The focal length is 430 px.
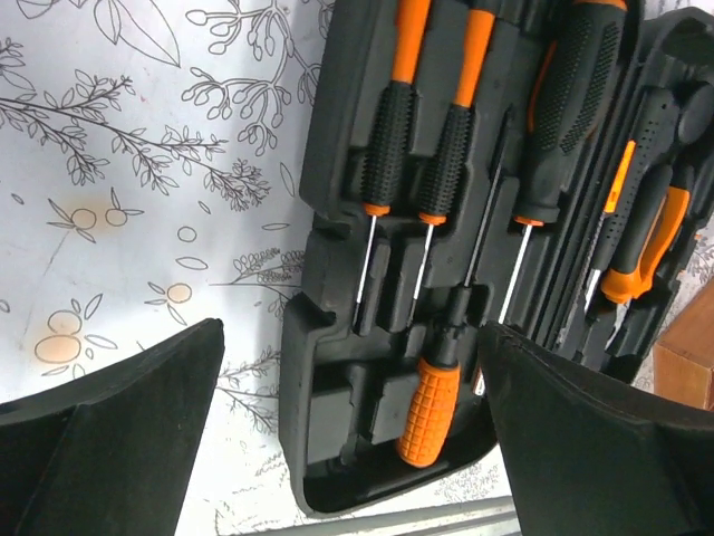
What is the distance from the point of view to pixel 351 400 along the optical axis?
19.5 cm

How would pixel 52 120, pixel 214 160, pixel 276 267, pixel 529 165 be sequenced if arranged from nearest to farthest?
1. pixel 52 120
2. pixel 214 160
3. pixel 276 267
4. pixel 529 165

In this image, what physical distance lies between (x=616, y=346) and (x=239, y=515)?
0.278 m

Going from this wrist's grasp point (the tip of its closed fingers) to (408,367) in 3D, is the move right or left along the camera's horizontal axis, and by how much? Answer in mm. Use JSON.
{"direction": "right", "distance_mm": 27}

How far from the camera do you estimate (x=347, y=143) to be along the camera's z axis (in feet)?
0.458

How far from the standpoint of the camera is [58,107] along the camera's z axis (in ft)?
0.395

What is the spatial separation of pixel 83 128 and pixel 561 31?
181 millimetres

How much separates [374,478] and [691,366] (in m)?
0.351

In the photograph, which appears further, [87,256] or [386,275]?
[386,275]

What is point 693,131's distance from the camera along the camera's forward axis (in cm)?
27.0

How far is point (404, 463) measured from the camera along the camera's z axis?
233 mm

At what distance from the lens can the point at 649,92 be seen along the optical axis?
225mm

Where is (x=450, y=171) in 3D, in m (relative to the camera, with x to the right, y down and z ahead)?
(0.035, -0.040, 0.167)

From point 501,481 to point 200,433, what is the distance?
0.315m

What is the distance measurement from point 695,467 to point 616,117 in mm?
193

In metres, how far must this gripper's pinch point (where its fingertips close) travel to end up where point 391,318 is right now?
0.040

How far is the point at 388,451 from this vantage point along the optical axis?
0.767ft

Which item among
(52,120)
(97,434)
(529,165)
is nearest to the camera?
(97,434)

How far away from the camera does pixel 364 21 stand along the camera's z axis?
13.1 cm

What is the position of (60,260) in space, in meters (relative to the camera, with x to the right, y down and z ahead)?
(-0.094, -0.004, 0.135)

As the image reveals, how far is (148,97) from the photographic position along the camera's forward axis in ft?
0.429

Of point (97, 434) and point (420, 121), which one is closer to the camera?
point (97, 434)

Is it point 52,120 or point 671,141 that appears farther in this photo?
point 671,141

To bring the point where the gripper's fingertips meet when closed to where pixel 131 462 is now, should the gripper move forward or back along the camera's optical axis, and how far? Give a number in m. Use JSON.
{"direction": "back", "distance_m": 0.062}

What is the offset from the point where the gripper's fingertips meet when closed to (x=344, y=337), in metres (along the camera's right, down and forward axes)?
(-0.003, 0.007, 0.024)

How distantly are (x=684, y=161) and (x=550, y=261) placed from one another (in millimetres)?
143

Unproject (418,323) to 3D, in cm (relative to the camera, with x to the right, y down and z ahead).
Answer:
(2.8, 2.3, 20.9)
